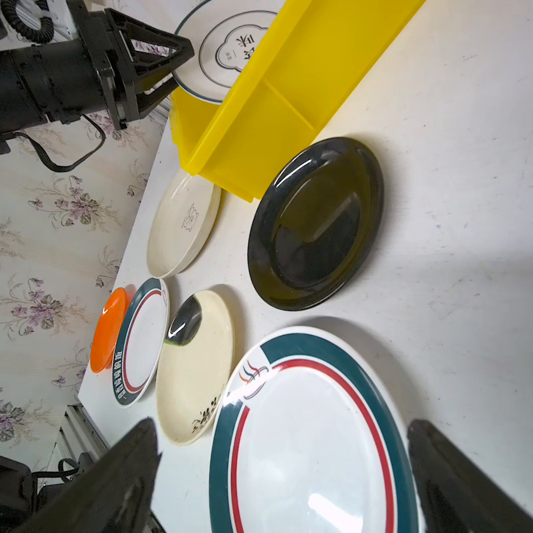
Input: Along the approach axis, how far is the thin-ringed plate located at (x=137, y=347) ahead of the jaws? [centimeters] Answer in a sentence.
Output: Along the gripper's pointing direction, the thin-ringed plate located at (x=137, y=347) lies ahead of the fingertips by 31.0 cm.
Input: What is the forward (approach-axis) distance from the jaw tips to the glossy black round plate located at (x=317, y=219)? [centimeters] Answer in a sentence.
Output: Ignoring sideways offset, the glossy black round plate located at (x=317, y=219) is ahead of the fingertips along the tool axis by 19.8 cm.
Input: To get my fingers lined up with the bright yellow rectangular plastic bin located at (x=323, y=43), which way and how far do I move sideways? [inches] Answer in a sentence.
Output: I need to move sideways to line up with the bright yellow rectangular plastic bin located at (x=323, y=43), and the move is 1.6 in right.
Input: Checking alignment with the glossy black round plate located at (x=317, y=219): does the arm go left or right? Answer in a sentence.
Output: Aligning the TCP with the glossy black round plate located at (x=317, y=219) requires a shift to the right.
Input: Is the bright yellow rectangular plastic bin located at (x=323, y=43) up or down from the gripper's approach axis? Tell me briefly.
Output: Move up.
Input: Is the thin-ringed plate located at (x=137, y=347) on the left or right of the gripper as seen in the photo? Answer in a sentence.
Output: Relative to the end effector, the thin-ringed plate located at (x=137, y=347) falls on the left.
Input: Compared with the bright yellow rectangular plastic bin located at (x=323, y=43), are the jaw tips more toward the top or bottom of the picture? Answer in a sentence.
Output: The jaw tips are nearer the bottom of the picture than the bright yellow rectangular plastic bin located at (x=323, y=43).
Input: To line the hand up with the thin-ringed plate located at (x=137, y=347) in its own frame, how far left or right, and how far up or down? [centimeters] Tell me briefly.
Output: The gripper should go 22.3 cm left and 23.7 cm down.
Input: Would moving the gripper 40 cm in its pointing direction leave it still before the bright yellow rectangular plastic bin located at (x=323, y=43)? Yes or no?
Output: no
